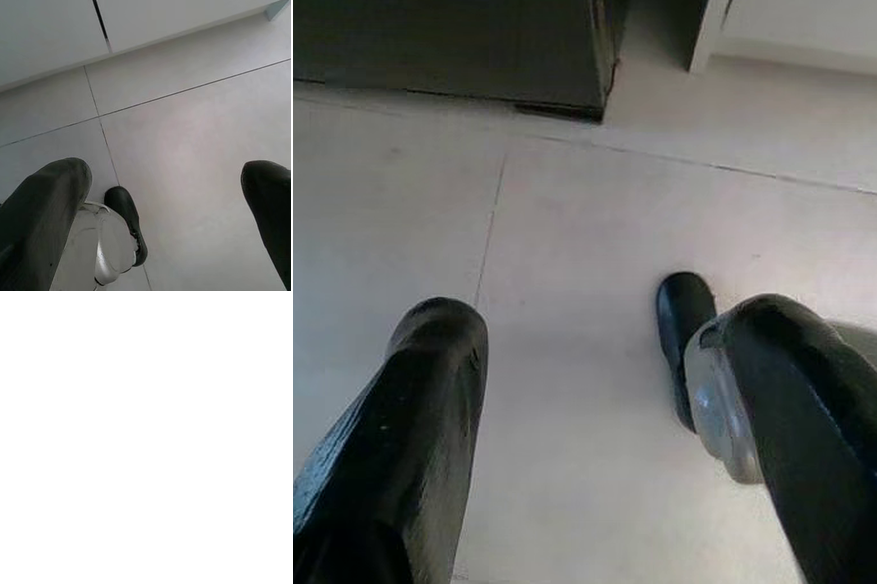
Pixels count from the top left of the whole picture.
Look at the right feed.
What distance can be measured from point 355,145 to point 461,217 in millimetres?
173

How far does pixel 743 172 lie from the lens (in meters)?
0.620

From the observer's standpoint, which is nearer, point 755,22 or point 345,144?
point 755,22

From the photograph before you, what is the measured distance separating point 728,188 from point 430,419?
0.603 m

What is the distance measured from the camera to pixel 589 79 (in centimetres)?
51.9

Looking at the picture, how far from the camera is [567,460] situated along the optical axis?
63.1 centimetres

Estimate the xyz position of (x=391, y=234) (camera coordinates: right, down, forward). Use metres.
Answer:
(-0.248, -0.073, 0.657)

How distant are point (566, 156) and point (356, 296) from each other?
32.2 centimetres

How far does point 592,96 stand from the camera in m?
0.562

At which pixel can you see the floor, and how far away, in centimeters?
(584,204), 63.3 centimeters

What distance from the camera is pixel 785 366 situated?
0.261 feet

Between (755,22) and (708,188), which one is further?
(708,188)

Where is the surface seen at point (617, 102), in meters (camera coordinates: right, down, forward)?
(0.039, -0.231, 0.632)

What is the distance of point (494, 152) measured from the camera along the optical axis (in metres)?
0.643

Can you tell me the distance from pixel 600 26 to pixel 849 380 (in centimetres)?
42.0

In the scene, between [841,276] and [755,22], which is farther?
[841,276]

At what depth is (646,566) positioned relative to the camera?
62.1 centimetres

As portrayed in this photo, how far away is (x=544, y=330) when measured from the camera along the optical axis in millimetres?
641
